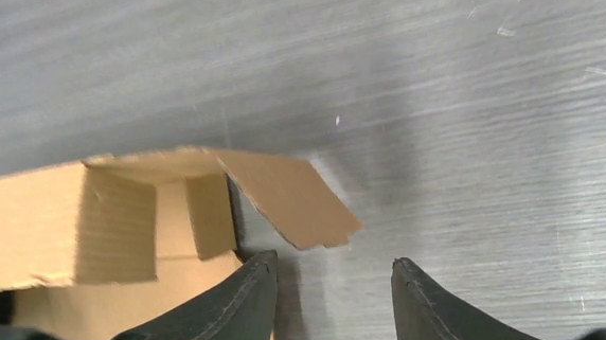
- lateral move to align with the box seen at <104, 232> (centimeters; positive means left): +8.9
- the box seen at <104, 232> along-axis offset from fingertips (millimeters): 15
